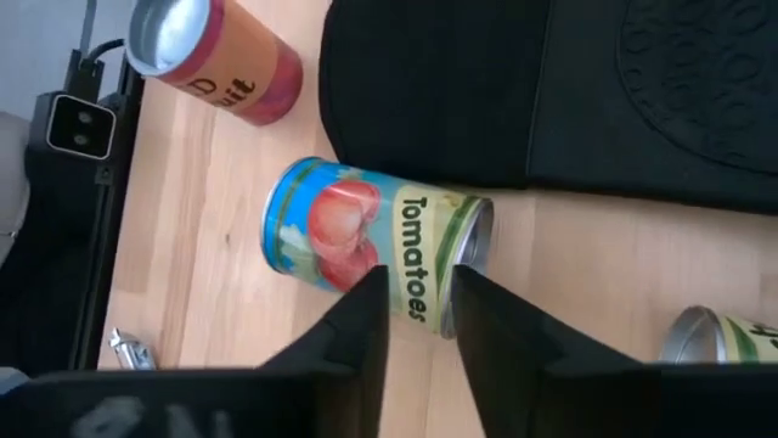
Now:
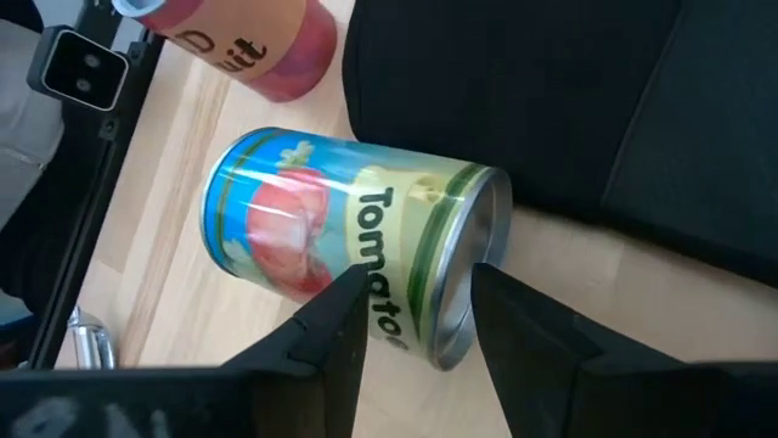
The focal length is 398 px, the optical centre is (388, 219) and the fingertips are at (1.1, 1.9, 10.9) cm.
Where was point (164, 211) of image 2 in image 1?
[175, 238]
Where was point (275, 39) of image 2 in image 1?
[259, 76]
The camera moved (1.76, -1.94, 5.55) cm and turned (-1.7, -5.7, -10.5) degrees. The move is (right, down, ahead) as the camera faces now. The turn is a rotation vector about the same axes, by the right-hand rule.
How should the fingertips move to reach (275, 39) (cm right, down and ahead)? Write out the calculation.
In image 1: (259, 76)
Lens distortion: small
Without the rotation = (259, 76) rotated by (1.7, 5.7, 10.5) degrees = (329, 49)
Parallax in x = 329 - 275 = 54 px
Pixels from centre = 329 - 388 = -59 px
Depth = (focal length * move right - pixels from centre * move ahead) / parallax = (398 * 1.76 - (-59) * 5.55) / 54 = (700.48 - (-327.45)) / 54 = 1027.93 / 54 = 19.0 cm
Right of the camera = (x - centre x) * depth / focal length = (275 - 388) * 19.0 / 398 = -5.4 cm
Down from the camera = (y - centre y) * depth / focal length = (39 - 219) * 19.0 / 398 = -8.6 cm
From the fingertips = (right, down, depth) - fingertips = (-5.4, -8.6, 19.0) - (1.1, 1.9, 10.9) = (-6.5, -10.5, 8.1) cm
Between the fingers? no
